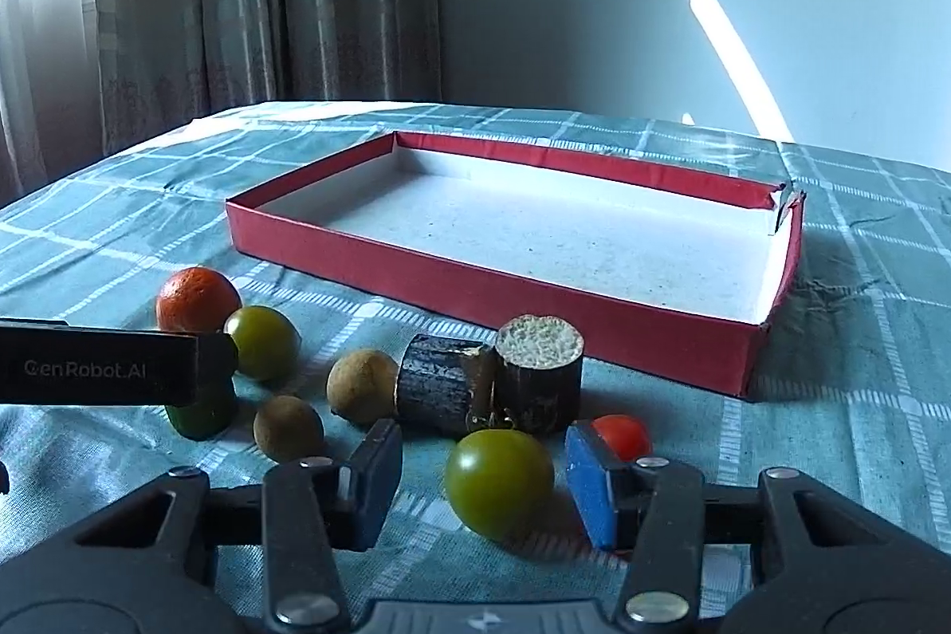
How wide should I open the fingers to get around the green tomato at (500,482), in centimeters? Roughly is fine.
3 cm
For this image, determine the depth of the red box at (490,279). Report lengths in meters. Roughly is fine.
0.26 m
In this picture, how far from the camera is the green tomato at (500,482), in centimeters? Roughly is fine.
17 cm
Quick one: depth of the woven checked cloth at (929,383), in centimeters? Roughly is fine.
23 cm
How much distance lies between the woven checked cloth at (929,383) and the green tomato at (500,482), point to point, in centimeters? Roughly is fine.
22 cm
